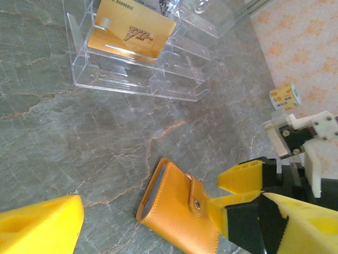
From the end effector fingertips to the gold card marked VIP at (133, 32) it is 0.179 m.
